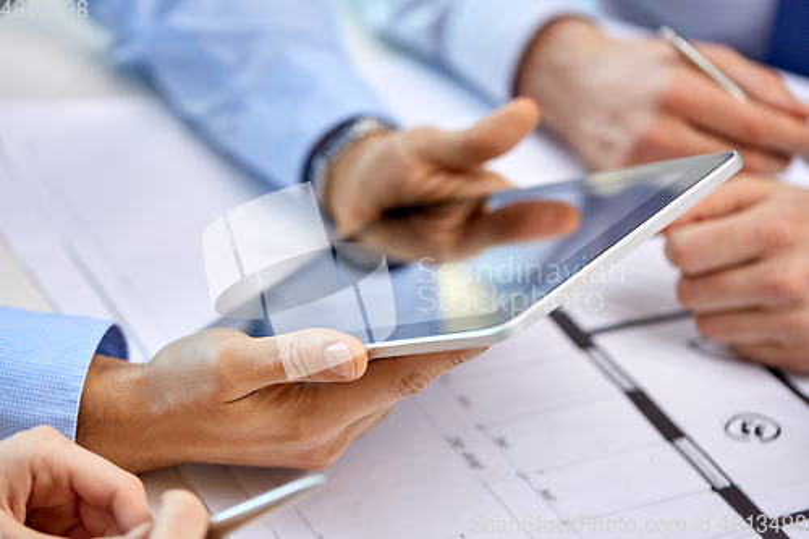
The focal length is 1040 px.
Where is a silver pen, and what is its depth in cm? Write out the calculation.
Position in the image: (262, 505)
Edge pixels: (207, 533), (324, 478)
Apparent span = √((324 − 207)² + (533 − 478)²) = 129 px
True span ≈ 5.1 cm
Depth = focal length × true span / apparent span = 1040 × 5.1 / 129 = 41.1 cm
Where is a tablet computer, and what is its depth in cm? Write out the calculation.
Position in the image: (487, 274)
Edge pixels: (254, 332), (740, 167)
Apparent span = √((740 − 254)² + (332 − 167)²) = 513 px
True span ≈ 22.4 cm
Depth = focal length × true span / apparent span = 1040 × 22.4 / 513 = 45.4 cm
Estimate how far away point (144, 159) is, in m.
0.70
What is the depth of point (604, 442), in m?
0.48
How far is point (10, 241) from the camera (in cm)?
59.9
